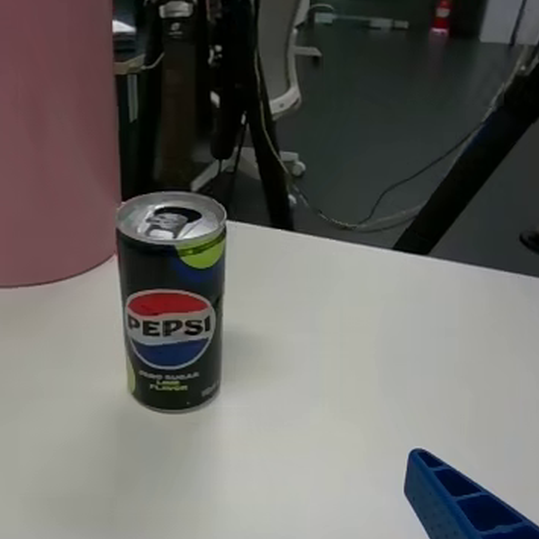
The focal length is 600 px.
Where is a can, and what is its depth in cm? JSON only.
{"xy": [172, 261], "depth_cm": 26.3}
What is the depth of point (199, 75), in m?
0.827
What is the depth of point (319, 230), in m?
2.354
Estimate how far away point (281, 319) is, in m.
0.385
